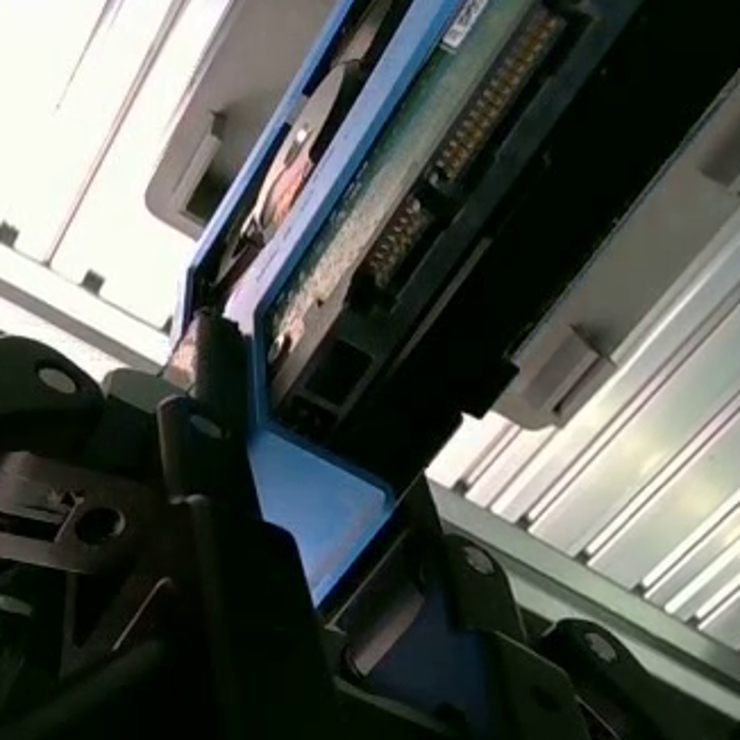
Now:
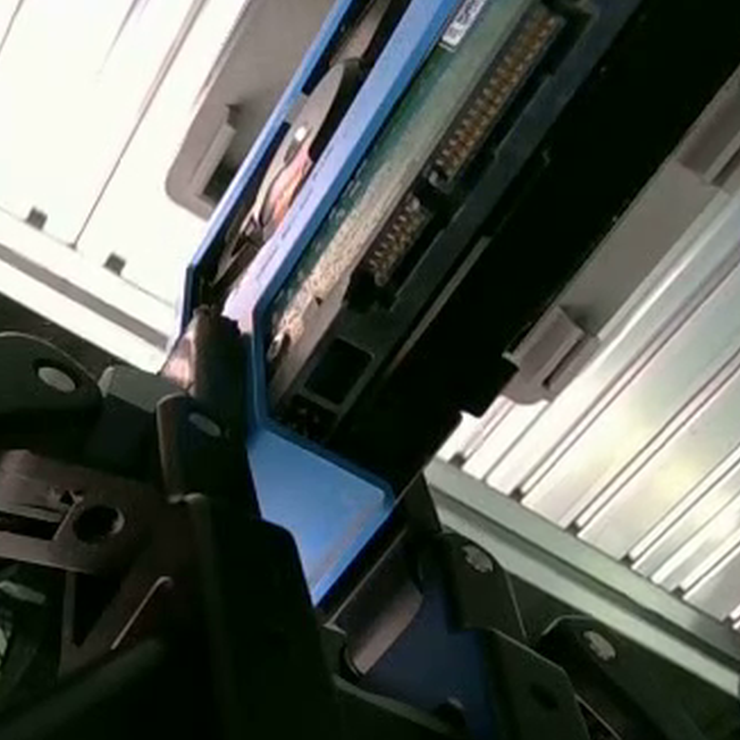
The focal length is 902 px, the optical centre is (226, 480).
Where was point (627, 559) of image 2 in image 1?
[639, 588]
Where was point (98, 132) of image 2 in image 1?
[72, 142]
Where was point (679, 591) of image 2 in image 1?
[694, 620]
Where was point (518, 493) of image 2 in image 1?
[525, 521]
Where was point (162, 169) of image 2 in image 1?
[142, 180]
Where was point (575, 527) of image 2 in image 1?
[584, 556]
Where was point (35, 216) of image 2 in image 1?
[5, 232]
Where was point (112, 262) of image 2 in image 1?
[89, 280]
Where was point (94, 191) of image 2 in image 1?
[68, 205]
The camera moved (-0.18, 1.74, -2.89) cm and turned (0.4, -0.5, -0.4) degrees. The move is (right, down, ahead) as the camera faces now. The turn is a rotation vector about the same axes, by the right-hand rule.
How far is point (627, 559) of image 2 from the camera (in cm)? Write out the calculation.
Match in image 1: (639, 588)
Lens distortion: small
With the camera's turn undone = (639, 588) rotated by (-0.4, 0.5, 0.4) degrees = (648, 598)
Shift in y = 598 - 559 = 39 px
Pixels from centre = 598 - 480 = 118 px
Depth = (focal length * move down - pixels from centre * move ahead) / shift = (902 * 1.74 - 118 * (-2.89)) / 39 = (1569.48 - (-341.02)) / 39 = 1910.5 / 39 = 49.0 cm
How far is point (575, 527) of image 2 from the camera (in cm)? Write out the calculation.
Match in image 1: (584, 556)
Lens distortion: small
With the camera's turn undone = (584, 556) rotated by (-0.4, 0.5, 0.4) degrees = (593, 565)
Shift in y = 565 - 527 = 38 px
Pixels from centre = 565 - 480 = 85 px
Depth = (focal length * move down - pixels from centre * move ahead) / shift = (902 * 1.74 - 85 * (-2.89)) / 38 = (1569.48 - (-245.65)) / 38 = 1815.13 / 38 = 47.8 cm
